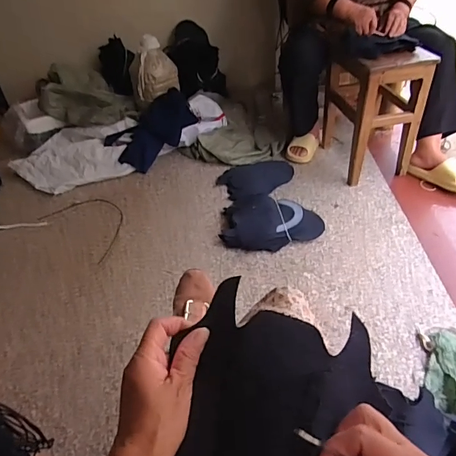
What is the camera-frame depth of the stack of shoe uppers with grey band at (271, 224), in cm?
125.8
